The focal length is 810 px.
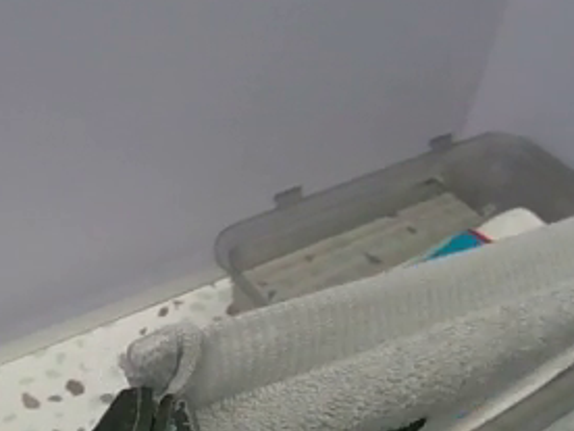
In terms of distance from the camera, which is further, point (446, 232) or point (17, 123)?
point (446, 232)

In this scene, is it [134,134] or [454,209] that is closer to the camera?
[134,134]

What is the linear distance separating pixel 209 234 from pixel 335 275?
0.14 m

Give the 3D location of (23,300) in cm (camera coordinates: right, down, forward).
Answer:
(-24.1, 7.8, 71.9)

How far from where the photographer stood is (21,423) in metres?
0.65

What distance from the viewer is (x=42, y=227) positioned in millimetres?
685

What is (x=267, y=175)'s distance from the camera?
833 mm

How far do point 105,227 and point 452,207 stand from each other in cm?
43.7

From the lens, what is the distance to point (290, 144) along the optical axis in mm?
828

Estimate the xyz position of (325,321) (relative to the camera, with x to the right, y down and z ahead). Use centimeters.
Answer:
(0.7, 2.2, 16.5)

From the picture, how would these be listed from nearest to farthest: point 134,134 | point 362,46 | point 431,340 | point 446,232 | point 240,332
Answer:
point 240,332 < point 431,340 < point 134,134 < point 362,46 < point 446,232

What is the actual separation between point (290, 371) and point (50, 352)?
0.60m

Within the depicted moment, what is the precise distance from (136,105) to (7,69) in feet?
0.40

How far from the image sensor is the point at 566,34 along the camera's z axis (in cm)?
88.2

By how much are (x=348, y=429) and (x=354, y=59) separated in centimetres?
68.1

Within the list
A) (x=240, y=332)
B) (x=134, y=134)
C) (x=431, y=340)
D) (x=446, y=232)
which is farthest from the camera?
(x=446, y=232)

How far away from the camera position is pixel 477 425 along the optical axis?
72.0cm

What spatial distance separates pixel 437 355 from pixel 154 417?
0.07m

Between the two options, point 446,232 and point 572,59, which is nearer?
point 572,59

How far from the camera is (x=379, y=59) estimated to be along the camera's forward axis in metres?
0.84

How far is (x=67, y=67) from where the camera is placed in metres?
0.61

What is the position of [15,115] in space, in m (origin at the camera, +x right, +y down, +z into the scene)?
(-0.207, -0.076, 0.607)

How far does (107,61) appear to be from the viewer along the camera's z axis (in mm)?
632
